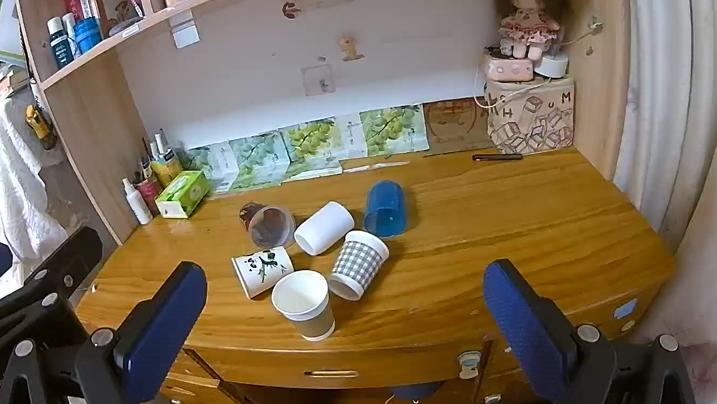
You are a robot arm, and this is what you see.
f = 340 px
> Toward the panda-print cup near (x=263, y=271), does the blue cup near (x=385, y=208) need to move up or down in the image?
down
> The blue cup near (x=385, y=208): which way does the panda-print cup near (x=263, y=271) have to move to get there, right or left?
right
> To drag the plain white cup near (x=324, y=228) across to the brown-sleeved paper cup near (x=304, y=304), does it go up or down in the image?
down
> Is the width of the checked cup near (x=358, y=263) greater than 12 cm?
no
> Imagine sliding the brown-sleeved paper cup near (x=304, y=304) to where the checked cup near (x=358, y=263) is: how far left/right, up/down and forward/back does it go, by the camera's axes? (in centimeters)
6.8 to the right, 3.5 up, 6.4 forward
